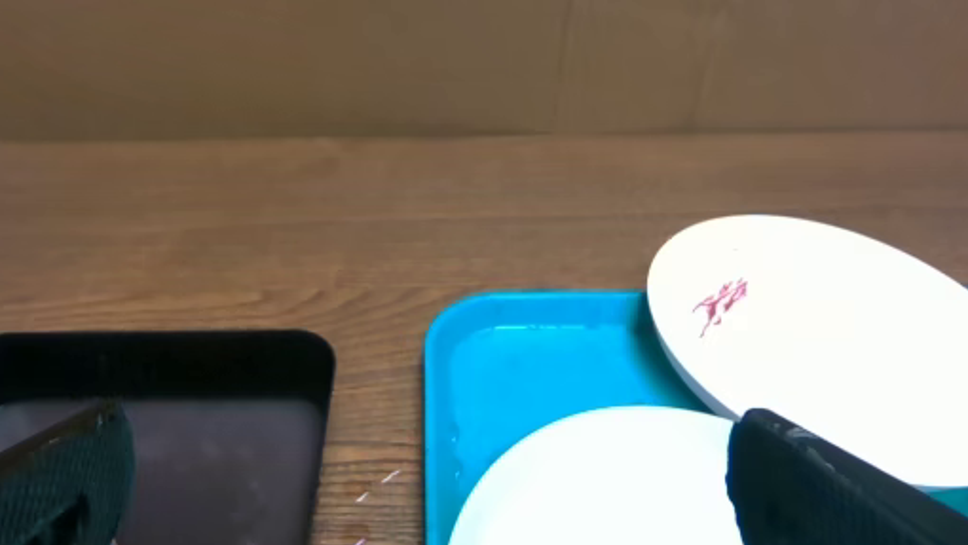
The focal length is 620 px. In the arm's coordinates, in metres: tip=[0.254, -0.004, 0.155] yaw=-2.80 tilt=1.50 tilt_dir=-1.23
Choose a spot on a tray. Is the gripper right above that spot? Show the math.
Tray: at (545, 356)
Going straight down, the gripper lands: below the image
Offset right in the image: about 0.067 m
Offset up in the image: about 0.194 m
Image right, in the arm's axes = (cos(yaw), sin(yaw)) = (cos(-2.80), sin(-2.80)) = (-0.942, -0.335)
Image up, in the arm's axes = (-sin(yaw), cos(yaw)) = (0.335, -0.942)
Move = offset right * image right + offset up * image up = 0.067 * (-0.942, -0.335) + 0.194 * (0.335, -0.942) = (0.002, -0.205) m
Goal = tip + move = (0.254, -0.004) + (0.002, -0.205) = (0.256, -0.209) m
Distance to move = sqrt(0.002^2 + (-0.205)^2) = 0.205 m
Lined up (within 0.02 m)? 0.205 >= 0.02, so no
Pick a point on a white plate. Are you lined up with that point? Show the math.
White plate: at (819, 329)
Going straight down, the gripper lands: below the image
Offset right in the image: about 0.224 m
Offset up in the image: about 0.206 m
Image right, in the arm's axes = (cos(yaw), sin(yaw)) = (cos(-2.80), sin(-2.80)) = (-0.942, -0.335)
Image up, in the arm's axes = (-sin(yaw), cos(yaw)) = (0.335, -0.942)
Move = offset right * image right + offset up * image up = 0.224 * (-0.942, -0.335) + 0.206 * (0.335, -0.942) = (-0.142, -0.269) m
Goal = tip + move = (0.254, -0.004) + (-0.142, -0.269) = (0.112, -0.273) m
Distance to move = sqrt((-0.142)^2 + (-0.269)^2) = 0.304 m
Lined up (within 0.02 m)? 0.304 >= 0.02, so no
